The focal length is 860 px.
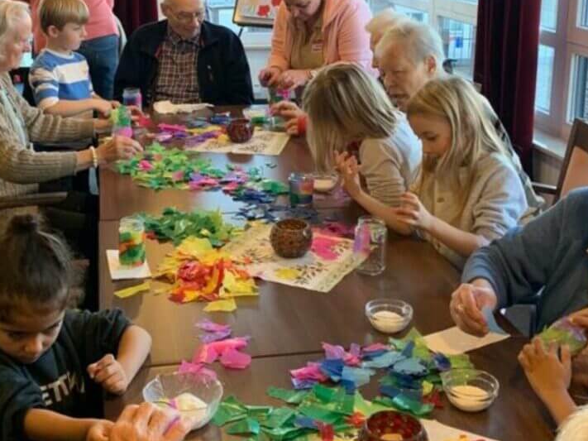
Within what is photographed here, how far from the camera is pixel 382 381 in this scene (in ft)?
5.46

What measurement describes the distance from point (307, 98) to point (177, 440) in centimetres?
163

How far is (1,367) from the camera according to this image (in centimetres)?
165

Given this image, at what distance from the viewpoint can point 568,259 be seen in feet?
6.75

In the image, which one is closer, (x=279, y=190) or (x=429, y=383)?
(x=429, y=383)

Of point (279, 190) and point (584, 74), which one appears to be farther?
point (584, 74)

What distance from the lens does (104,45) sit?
5.15 m

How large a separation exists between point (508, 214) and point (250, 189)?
0.88 m

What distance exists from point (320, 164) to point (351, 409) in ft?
4.60

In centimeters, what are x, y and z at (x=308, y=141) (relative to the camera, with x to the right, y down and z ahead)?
(5, -27, 292)

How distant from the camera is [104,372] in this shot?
1629 mm

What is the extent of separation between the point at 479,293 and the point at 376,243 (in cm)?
39

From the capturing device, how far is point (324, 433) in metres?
1.49

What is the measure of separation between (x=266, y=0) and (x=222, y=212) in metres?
3.36

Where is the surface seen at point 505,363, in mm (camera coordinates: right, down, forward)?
(427, 288, 1760)

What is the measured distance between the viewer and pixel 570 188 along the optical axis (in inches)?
118

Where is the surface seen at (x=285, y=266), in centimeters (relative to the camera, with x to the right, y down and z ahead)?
(-2, 12, 223)

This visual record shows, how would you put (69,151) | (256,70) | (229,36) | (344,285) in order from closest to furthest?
(344,285) → (69,151) → (229,36) → (256,70)

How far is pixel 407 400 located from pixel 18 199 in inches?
76.2

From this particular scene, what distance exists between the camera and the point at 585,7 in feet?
13.4

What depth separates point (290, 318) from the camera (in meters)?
1.94

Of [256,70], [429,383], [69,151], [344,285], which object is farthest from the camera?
[256,70]

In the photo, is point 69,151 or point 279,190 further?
point 69,151
